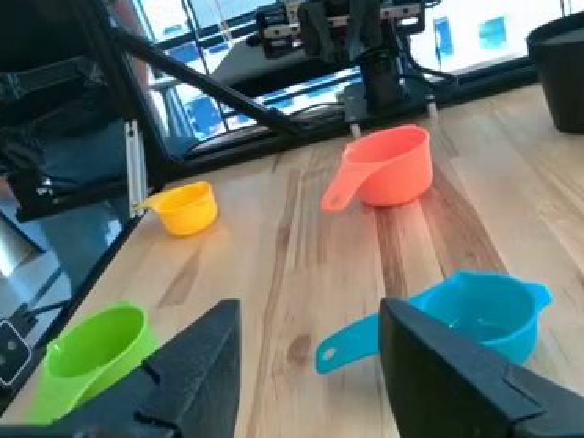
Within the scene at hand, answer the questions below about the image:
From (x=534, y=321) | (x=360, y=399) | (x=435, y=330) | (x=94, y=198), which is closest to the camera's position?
(x=435, y=330)

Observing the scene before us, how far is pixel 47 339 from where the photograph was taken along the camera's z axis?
0.479 metres

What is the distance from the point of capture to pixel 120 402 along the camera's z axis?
0.061 meters

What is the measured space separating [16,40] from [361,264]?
2.242 feet

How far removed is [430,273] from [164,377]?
0.352 meters

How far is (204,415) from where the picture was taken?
67mm

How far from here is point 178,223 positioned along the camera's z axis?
0.588 meters

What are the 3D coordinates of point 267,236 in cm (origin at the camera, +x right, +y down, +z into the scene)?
(-2.6, 1.8, 53.6)

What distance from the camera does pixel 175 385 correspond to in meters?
0.066

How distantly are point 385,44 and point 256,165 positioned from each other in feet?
0.787

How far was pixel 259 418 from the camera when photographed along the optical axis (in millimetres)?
319

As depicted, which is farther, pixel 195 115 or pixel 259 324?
pixel 195 115

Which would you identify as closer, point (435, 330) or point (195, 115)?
point (435, 330)

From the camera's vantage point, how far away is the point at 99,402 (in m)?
0.061

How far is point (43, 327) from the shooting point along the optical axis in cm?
48.5

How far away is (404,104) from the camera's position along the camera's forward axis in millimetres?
714

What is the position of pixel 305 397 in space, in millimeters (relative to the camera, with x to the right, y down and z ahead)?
(8, 114, 322)

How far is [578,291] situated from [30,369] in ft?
1.437

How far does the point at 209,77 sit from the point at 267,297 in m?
0.410

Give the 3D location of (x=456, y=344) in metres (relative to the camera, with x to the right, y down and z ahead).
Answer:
(0.026, 0.020, 0.082)

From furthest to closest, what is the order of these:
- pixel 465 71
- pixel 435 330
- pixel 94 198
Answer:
pixel 94 198, pixel 465 71, pixel 435 330

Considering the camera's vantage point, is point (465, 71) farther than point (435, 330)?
Yes

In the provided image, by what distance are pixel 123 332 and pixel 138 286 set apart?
142mm
